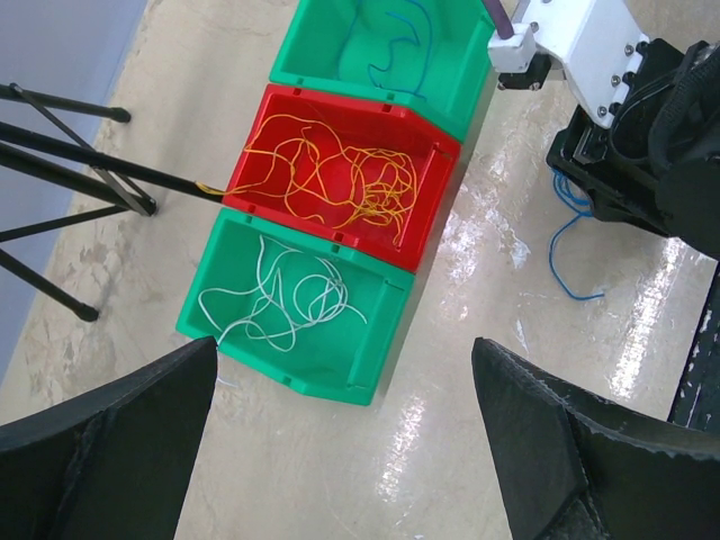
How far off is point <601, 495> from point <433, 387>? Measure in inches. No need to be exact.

13 inches

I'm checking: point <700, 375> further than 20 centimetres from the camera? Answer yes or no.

yes

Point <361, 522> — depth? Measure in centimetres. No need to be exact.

39 centimetres

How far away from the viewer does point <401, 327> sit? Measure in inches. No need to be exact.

16 inches

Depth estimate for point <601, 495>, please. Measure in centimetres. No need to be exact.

7 centimetres

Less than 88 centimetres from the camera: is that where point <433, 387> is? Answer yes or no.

yes

